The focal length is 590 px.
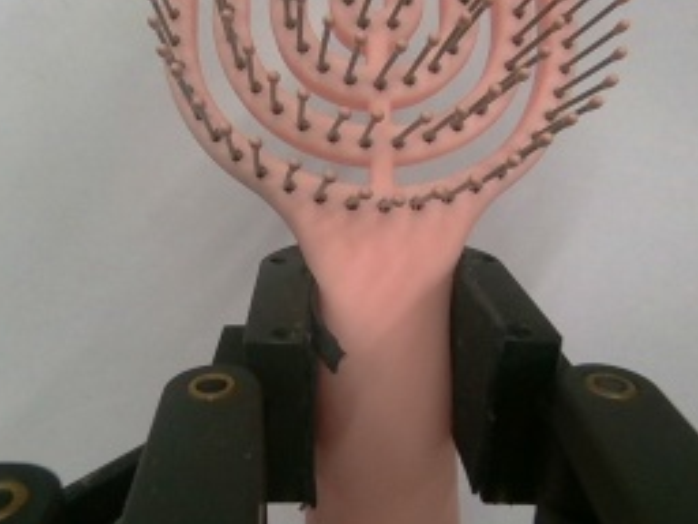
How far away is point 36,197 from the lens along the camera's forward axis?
17.2 centimetres

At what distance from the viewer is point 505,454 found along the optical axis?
7.8 centimetres

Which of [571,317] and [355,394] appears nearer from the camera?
[355,394]

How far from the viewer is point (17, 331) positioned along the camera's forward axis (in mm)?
158

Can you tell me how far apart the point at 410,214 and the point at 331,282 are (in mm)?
16

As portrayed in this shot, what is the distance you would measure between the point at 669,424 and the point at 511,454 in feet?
0.064

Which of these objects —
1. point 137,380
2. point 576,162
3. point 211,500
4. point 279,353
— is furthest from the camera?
point 576,162

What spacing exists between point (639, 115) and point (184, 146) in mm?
138

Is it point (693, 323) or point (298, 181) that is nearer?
point (298, 181)

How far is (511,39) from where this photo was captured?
89mm

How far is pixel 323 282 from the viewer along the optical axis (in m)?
0.093

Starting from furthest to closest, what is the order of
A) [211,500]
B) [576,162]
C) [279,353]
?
[576,162] → [279,353] → [211,500]

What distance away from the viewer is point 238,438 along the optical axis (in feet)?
0.206

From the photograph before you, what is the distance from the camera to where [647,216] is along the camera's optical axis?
17.3 centimetres

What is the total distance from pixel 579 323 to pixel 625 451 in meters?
0.105

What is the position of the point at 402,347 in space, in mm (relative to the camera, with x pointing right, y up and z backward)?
(8, -13, -93)

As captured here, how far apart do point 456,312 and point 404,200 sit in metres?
0.019

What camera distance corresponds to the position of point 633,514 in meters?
0.054

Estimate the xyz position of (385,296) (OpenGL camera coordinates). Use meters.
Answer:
(0.006, -0.005, -0.093)

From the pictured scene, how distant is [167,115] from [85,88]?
29 millimetres

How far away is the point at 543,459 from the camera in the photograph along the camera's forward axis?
0.253 ft

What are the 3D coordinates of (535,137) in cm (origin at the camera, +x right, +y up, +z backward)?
(2.8, 1.9, -9.1)

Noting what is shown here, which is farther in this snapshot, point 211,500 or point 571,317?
point 571,317
